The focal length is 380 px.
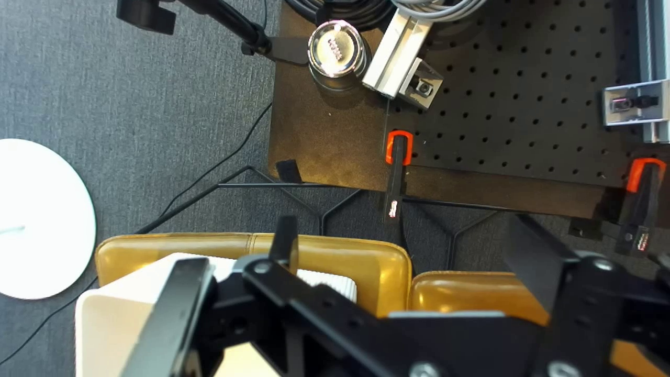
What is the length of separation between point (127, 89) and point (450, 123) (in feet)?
4.06

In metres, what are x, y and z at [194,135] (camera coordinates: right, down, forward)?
(-0.477, -0.183, 1.310)

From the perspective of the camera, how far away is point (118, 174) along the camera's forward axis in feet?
4.45

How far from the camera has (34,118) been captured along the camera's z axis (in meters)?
1.36

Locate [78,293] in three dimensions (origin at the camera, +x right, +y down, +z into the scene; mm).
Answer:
(-924, 376, 1389)

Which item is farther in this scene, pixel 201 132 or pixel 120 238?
pixel 201 132

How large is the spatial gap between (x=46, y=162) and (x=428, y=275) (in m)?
1.43

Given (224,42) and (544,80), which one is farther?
(224,42)

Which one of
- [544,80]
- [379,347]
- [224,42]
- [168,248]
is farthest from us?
[224,42]

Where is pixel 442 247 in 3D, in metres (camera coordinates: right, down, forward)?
(0.357, 0.193, 1.268)

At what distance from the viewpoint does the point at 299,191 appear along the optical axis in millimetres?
1297

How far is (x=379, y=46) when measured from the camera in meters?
0.41

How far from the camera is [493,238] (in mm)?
1248

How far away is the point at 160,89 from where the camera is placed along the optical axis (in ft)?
4.27

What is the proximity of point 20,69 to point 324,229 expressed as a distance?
1.20m

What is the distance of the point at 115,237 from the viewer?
0.58 m

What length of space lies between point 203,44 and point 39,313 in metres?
1.15

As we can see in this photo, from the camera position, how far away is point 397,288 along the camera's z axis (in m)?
0.51

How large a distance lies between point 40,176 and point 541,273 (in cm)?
165.2

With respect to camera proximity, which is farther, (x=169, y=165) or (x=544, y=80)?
(x=169, y=165)

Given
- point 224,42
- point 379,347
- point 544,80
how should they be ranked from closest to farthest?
point 379,347
point 544,80
point 224,42

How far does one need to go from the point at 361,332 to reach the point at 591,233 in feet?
1.66

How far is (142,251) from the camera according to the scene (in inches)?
22.47
